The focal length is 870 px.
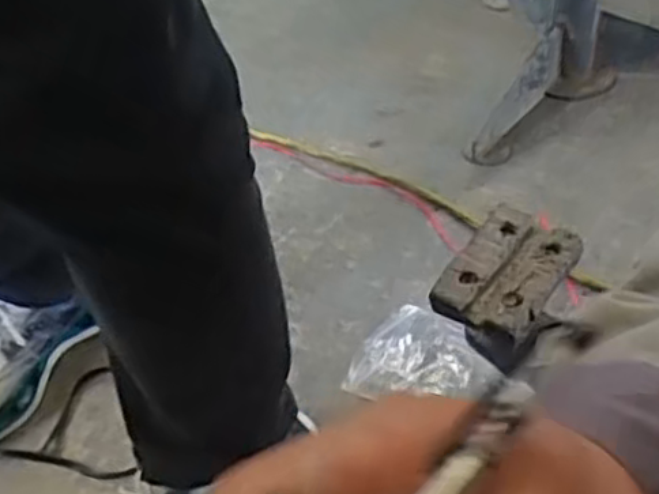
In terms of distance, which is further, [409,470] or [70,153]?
[70,153]

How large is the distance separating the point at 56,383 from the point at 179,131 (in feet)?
1.559

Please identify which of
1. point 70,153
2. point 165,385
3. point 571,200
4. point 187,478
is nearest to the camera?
point 70,153

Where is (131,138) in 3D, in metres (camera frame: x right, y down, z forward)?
(-0.095, -0.054, 0.463)

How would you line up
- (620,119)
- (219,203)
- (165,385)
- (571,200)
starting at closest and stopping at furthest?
(219,203)
(165,385)
(571,200)
(620,119)

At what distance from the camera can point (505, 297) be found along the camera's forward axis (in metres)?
0.692

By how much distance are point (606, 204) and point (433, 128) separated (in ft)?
0.806

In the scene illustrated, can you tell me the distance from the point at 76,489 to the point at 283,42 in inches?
27.19

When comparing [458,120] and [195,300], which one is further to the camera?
[458,120]

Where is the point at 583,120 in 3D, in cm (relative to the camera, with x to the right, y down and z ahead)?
(33.2, -16.7, 109.9)

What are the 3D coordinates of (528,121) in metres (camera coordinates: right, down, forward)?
(0.255, -0.162, 1.088)

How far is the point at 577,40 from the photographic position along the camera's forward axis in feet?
3.666

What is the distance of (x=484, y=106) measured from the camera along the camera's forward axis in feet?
3.616

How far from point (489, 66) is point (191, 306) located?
2.502ft

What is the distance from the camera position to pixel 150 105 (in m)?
0.461

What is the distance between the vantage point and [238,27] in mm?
1299

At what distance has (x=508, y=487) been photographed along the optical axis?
0.189 meters

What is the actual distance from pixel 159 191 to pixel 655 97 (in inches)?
33.08

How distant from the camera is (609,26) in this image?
1095 millimetres

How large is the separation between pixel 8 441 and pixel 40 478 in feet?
0.168

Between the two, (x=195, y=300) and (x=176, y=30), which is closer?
(x=176, y=30)

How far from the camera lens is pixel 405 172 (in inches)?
41.33

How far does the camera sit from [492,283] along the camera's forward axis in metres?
0.709
